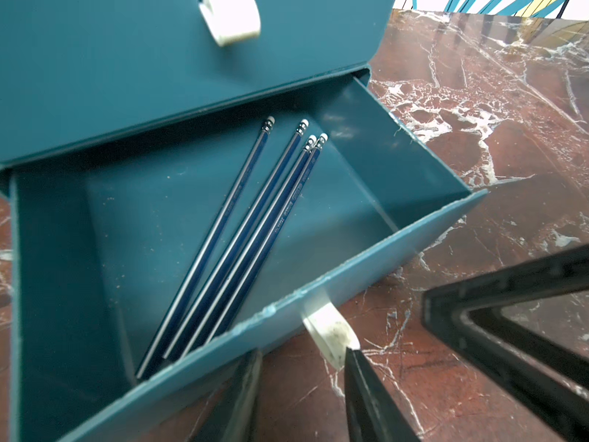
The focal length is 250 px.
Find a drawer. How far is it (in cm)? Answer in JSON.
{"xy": [117, 206], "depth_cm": 16.1}
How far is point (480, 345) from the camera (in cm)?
8.7
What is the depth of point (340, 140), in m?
0.199
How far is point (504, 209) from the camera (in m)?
0.210
